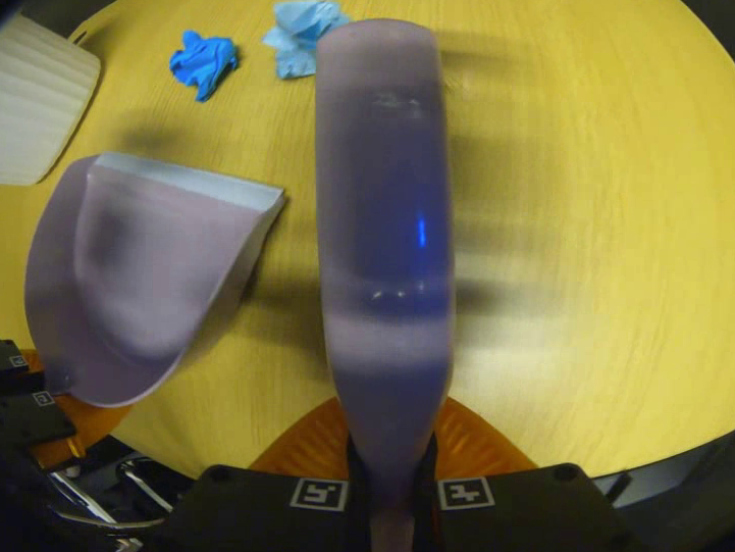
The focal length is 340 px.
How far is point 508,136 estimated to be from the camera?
5.73 inches

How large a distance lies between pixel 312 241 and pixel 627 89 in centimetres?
23.0

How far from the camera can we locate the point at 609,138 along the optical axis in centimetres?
13.2

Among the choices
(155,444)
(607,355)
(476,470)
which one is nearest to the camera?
(476,470)

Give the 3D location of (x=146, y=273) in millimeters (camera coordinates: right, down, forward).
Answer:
(-155, 0, 191)

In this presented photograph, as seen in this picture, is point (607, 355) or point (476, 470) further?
point (607, 355)

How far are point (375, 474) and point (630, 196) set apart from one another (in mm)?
193

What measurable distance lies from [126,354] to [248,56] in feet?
0.88

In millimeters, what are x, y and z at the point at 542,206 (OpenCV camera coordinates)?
(88, -39, 144)

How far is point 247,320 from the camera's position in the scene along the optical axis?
0.18 m

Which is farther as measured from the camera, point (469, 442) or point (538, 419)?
point (538, 419)

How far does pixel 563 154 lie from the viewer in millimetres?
140

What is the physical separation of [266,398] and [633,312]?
224mm

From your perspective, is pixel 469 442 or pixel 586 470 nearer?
pixel 469 442

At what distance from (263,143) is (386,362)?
16.1 centimetres

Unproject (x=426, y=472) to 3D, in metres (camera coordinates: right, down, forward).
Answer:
(0.016, 0.066, 0.079)

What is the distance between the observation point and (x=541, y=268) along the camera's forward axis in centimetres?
14.6

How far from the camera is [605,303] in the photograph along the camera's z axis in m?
0.14

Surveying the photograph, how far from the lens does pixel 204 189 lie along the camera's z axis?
18.1cm

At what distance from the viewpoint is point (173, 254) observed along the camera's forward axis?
18.5cm

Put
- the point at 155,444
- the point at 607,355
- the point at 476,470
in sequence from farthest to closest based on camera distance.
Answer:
the point at 155,444
the point at 607,355
the point at 476,470

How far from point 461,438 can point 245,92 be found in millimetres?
246

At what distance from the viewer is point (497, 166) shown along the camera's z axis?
148mm
